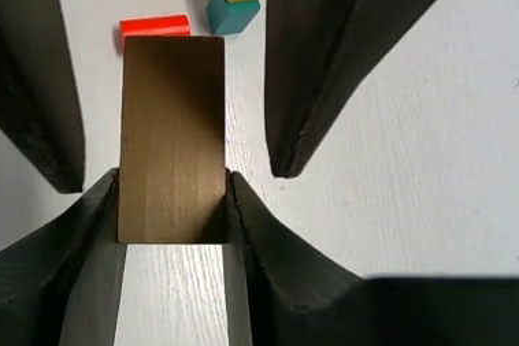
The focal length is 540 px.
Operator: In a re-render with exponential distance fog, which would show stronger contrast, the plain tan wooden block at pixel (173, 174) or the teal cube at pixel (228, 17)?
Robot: The plain tan wooden block
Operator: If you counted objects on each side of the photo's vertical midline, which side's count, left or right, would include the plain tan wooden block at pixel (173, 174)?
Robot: Left
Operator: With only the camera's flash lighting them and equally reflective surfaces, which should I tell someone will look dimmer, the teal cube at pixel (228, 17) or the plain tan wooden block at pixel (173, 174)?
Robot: The teal cube
